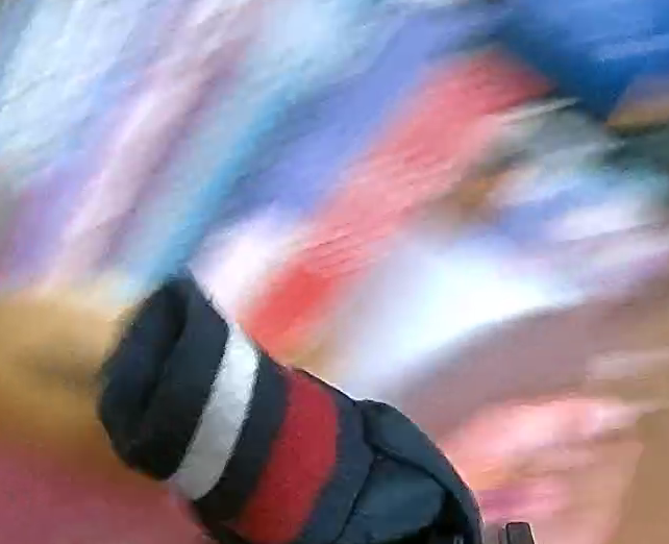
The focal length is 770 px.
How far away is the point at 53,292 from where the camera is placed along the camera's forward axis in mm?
395

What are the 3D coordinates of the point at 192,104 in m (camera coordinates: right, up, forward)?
(-0.071, 0.081, 0.372)

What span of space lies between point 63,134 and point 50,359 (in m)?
0.11

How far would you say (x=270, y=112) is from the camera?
1.266ft

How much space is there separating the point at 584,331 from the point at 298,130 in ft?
0.58

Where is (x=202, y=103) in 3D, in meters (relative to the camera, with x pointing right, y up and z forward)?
(-0.066, 0.082, 0.374)

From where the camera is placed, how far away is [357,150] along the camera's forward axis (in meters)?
0.40

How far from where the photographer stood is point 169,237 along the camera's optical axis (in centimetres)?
40.5

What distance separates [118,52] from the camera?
1.134 ft

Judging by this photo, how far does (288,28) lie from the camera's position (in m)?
0.37

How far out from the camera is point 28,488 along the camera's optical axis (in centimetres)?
38.8

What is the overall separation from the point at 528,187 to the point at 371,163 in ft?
0.28

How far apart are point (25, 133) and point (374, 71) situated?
0.18 meters

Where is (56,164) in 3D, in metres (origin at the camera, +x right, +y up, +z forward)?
(-0.137, 0.053, 0.361)

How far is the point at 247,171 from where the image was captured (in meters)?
0.40

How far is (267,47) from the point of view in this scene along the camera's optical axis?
369mm

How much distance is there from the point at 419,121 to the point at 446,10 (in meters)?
0.06
